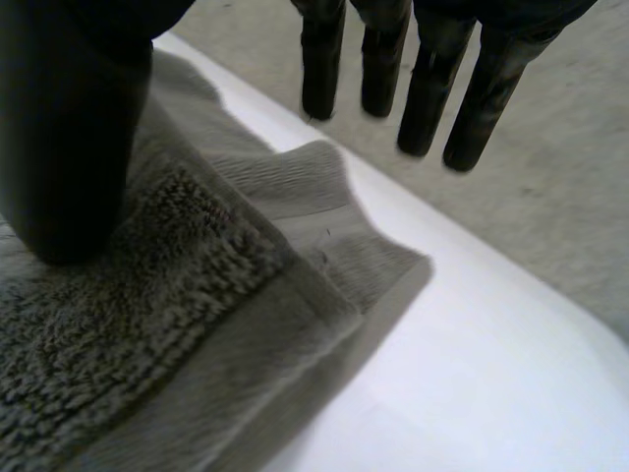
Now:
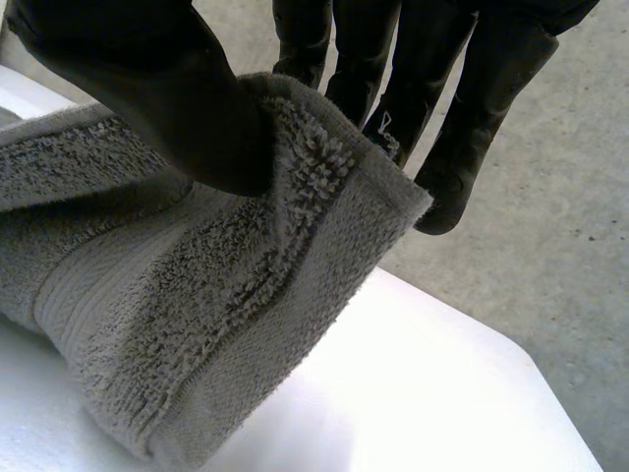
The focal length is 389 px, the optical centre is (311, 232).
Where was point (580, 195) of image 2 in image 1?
[627, 320]
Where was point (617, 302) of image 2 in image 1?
out of view
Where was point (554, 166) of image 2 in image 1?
[606, 283]
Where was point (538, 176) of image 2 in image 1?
[586, 288]
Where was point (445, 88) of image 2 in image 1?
[512, 173]
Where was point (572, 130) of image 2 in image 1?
out of view
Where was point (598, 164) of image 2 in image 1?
out of view
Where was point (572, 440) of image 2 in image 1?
out of view
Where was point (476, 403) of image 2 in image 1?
out of view
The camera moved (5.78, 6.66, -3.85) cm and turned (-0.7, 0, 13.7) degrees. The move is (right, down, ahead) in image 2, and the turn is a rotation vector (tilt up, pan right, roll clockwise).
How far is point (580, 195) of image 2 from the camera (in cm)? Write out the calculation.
Same point in image 1: (627, 320)
Lens distortion: small
With the camera's turn undone = (627, 320) rotated by (0.7, 0, -13.7) degrees = (638, 238)
Disparity in x = 638 − 580 = 58 px
Pixels from centre = 638 − 311 = 327 px
Depth = (focal length × move right − pixels from centre × move ahead) ÷ disparity = (389 × 5.78 − 327 × (-3.85)) ÷ 58 = (2248.42 − (-1258.95)) ÷ 58 = 3507.37 ÷ 58 = 60.5 cm
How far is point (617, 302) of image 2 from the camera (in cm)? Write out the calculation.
Same point in image 1: out of view, so can't triangulate
Depth by eye ≈ 61.5 cm
